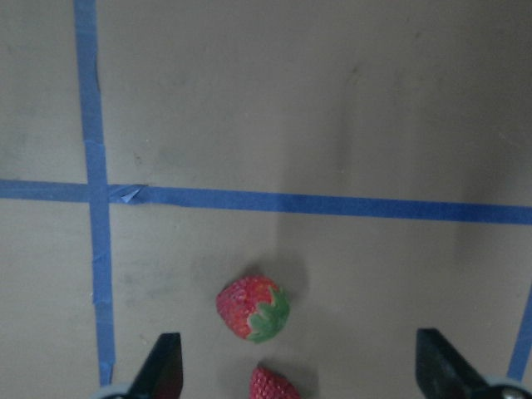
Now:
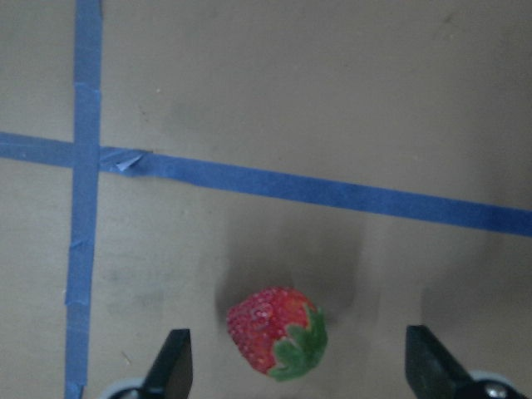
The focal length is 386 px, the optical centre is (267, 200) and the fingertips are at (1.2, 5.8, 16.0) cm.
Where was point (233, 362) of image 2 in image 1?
[225, 333]
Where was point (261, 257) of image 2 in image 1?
[237, 254]
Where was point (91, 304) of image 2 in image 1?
[113, 301]
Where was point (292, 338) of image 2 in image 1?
[261, 312]
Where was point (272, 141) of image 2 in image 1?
[235, 169]
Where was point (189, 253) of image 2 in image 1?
[183, 257]
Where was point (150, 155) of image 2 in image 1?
[146, 187]
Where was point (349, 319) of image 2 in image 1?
[307, 293]
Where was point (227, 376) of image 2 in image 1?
[221, 343]
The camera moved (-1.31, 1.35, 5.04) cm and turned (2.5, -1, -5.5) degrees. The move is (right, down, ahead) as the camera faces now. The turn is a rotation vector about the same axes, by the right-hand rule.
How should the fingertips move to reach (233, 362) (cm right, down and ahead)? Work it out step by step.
In image 1: (225, 333)
Lens distortion: small
Corrected for the turn = (225, 333) rotated by (-2.5, 1, 5.5) degrees = (218, 347)
Shift in x = 218 - 233 = -15 px
Pixels from centre = 218 - 267 = -49 px
Depth = (focal length · move right - pixels from centre · move ahead) / shift = (386 · (-1.31) - (-49) · 5.04) / (-15) = (-505.66 - (-246.96)) / (-15) = -258.7 / (-15) = 17.2 cm
Right of the camera = (x - centre x) · depth / focal length = (233 - 267) · 17.2 / 386 = -1.5 cm
Down from the camera = (y - centre y) · depth / focal length = (362 - 200) · 17.2 / 386 = 7.2 cm
From the fingertips = (right, down, depth) - fingertips = (-1.5, 7.2, 17.2) - (1.2, 5.8, 16.0) = (-2.7, 1.4, 1.2) cm
Between the fingers? maybe
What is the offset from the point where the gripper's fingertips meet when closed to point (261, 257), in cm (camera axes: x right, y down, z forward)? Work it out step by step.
In image 1: (237, 254)
Lens distortion: small
Corrected for the turn = (237, 254) rotated by (-2.5, 1, 5.5) degrees = (238, 268)
Shift in x = 238 - 261 = -23 px
Pixels from centre = 238 - 267 = -29 px
Depth = (focal length · move right - pixels from centre · move ahead) / shift = (386 · (-1.31) - (-29) · 5.04) / (-23) = (-505.66 - (-146.16)) / (-23) = -359.5 / (-23) = 15.6 cm
Right of the camera = (x - centre x) · depth / focal length = (261 - 267) · 15.6 / 386 = -0.2 cm
Down from the camera = (y - centre y) · depth / focal length = (257 - 200) · 15.6 / 386 = 2.3 cm
From the fingertips = (right, down, depth) - fingertips = (-0.2, 2.3, 15.6) - (1.2, 5.8, 16.0) = (-1.4, -3.5, -0.4) cm
Between the fingers? no
